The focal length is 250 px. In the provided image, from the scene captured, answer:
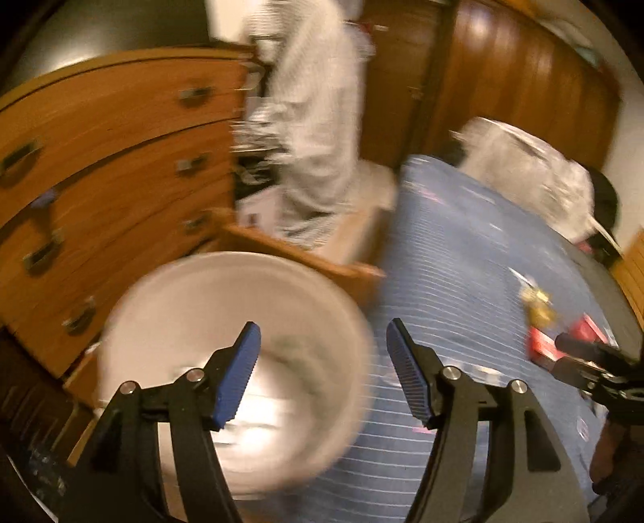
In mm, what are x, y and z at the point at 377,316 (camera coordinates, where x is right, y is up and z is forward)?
(65, -61, 294)

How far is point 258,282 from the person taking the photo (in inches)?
11.30

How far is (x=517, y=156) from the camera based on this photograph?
1095 mm

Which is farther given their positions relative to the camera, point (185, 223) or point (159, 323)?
point (185, 223)

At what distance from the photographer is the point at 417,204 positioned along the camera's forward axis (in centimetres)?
56.7

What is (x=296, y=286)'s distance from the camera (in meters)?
0.28

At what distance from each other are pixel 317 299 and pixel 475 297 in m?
0.27

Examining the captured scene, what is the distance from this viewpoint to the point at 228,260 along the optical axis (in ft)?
0.88

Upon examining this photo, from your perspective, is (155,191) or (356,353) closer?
(356,353)

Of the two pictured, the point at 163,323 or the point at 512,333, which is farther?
the point at 512,333

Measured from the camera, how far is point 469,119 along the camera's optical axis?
4.783ft

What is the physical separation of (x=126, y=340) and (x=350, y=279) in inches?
9.98

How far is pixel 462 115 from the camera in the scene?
146.3 cm

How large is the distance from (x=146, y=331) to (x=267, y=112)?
3.248 ft

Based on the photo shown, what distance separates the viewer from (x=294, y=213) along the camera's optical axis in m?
1.08

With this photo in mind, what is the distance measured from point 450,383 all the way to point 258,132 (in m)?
1.02

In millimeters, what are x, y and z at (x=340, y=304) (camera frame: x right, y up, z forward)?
(17, -38, 245)

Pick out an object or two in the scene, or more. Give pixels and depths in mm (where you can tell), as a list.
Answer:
- red wrapper (552, 345)
- dark wooden wardrobe (503, 81)
- yellow wrapper (537, 306)
- white garment (313, 113): 1003 mm
- blue striped cover (463, 261): 422 mm
- white round bin (226, 322): 312 mm
